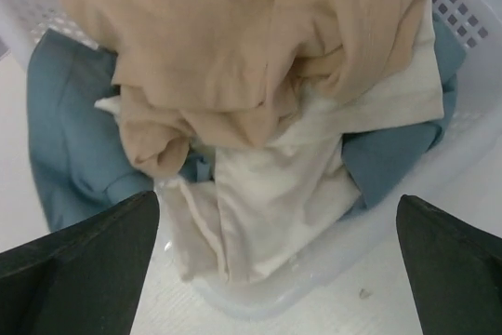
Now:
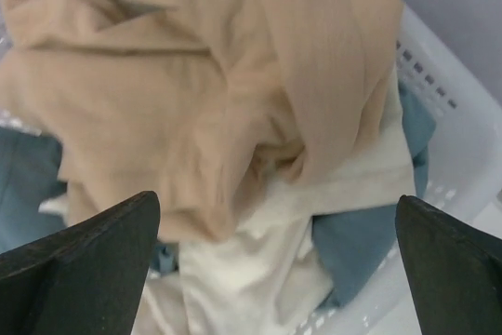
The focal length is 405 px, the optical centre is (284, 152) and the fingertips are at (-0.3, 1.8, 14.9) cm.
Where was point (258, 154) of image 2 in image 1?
[298, 66]
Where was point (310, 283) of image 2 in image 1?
[339, 192]
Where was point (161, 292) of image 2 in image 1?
[198, 194]
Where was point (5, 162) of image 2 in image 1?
[67, 62]
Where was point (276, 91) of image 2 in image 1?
out of view
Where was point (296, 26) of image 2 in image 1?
out of view
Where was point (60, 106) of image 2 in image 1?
[123, 4]
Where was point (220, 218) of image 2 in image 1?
[258, 122]
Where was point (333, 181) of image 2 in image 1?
[365, 103]
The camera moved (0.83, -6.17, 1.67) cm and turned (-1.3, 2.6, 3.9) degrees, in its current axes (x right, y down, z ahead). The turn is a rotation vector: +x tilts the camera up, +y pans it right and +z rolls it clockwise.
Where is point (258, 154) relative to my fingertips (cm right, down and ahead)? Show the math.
Match in image 1: (298, 66)
Lens distortion: small
Without the rotation = (298, 66) rotated by (1.3, -2.6, -3.9) degrees = (273, 56)
Parallax in y = 56 - 154 = -98 px
Pixels from centre = 56 - 152 = -96 px
Depth = (focal length * move down - pixels from centre * move ahead) / parallax = (405 * (-6.17) - (-96) * 1.67) / (-98) = (-2498.85 - (-160.32)) / (-98) = -2338.53 / (-98) = 23.9 cm
Right of the camera = (x - centre x) * depth / focal length = (258 - 284) * 23.9 / 405 = -1.5 cm
Down from the camera = (y - centre y) * depth / focal length = (154 - 152) * 23.9 / 405 = 0.1 cm
From the fingertips = (right, down, depth) - fingertips = (-1.5, 0.1, 23.9) - (-0.3, 1.8, 14.9) = (-1.2, -1.7, 9.0) cm
Is that point where the fingertips would close? no
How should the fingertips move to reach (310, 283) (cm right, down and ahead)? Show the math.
Match in image 1: (339, 192)
Lens distortion: small
Without the rotation = (339, 192) rotated by (1.3, -2.6, -3.9) degrees = (323, 179)
Parallax in y = 179 - 283 = -104 px
Pixels from centre = 179 - 152 = 27 px
Depth = (focal length * move down - pixels from centre * move ahead) / parallax = (405 * (-6.17) - 27 * 1.67) / (-104) = (-2498.85 - 45.09) / (-104) = -2543.94 / (-104) = 24.5 cm
Right of the camera = (x - centre x) * depth / focal length = (310 - 284) * 24.5 / 405 = 1.6 cm
Down from the camera = (y - centre y) * depth / focal length = (283 - 152) * 24.5 / 405 = 7.9 cm
From the fingertips = (right, down, depth) - fingertips = (1.6, 7.9, 24.5) - (-0.3, 1.8, 14.9) = (1.9, 6.1, 9.6) cm
Is that point where the fingertips would close? no
